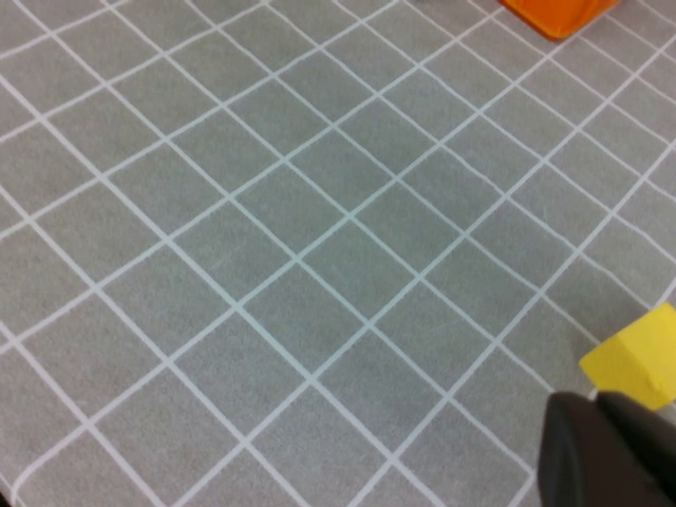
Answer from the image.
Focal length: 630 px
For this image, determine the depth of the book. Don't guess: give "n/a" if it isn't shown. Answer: n/a
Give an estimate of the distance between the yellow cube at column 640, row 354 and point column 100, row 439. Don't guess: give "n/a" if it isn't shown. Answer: About 22.7 centimeters
